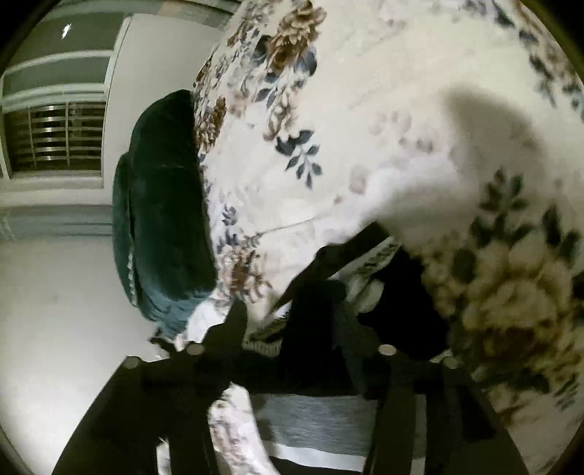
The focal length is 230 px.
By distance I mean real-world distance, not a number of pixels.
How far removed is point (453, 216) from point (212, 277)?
13.87 inches

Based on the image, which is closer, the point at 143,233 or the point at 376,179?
the point at 376,179

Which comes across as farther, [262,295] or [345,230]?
[262,295]

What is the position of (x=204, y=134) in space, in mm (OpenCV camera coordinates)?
(-174, -239, 396)

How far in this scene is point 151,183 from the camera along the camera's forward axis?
35.6 centimetres

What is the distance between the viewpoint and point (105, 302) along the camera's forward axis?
129.5 cm

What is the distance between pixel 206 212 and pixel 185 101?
365 mm

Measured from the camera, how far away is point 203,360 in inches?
2.73

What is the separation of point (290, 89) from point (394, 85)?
0.438 ft

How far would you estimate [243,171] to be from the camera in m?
0.302

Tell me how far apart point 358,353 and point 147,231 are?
15.46 inches

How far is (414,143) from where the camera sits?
0.136 meters

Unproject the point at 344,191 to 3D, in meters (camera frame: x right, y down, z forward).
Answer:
(0.048, -0.052, 0.189)

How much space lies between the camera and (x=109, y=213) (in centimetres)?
125.0

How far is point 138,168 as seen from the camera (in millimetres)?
369

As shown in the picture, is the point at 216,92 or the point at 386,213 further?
the point at 216,92

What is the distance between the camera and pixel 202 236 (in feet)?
1.203

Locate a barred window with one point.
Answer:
(54, 139)
